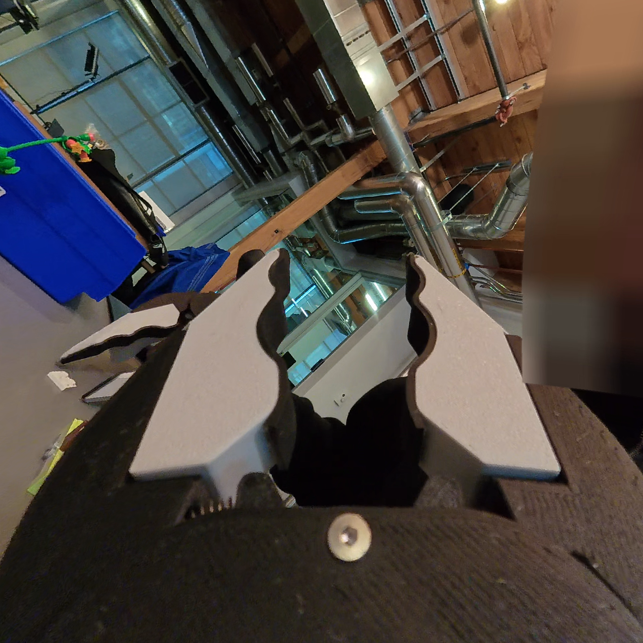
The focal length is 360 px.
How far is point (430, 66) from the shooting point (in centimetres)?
271.5

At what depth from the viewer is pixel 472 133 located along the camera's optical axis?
118.10 inches

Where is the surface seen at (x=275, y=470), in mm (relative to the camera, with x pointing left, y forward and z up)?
(48, 449, -172)

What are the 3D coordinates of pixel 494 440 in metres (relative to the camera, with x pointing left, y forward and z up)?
(-0.033, 0.066, -0.022)

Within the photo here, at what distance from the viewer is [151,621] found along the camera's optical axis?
4.8 cm

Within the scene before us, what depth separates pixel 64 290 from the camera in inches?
16.37

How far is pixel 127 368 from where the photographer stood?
0.425 meters

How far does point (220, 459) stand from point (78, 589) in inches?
0.89

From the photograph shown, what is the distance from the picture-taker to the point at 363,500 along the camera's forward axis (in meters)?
0.392

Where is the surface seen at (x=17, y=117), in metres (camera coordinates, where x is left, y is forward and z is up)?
(0.276, 0.347, 0.190)

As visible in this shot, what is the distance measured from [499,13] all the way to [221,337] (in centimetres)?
320.8

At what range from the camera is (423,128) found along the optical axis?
2.937 meters

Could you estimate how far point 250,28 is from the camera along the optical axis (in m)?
4.109

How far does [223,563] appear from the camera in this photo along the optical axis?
5.2 centimetres

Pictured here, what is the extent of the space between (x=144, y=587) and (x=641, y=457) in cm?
35.5

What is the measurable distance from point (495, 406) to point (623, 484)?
23 mm

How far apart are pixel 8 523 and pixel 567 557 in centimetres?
20.5
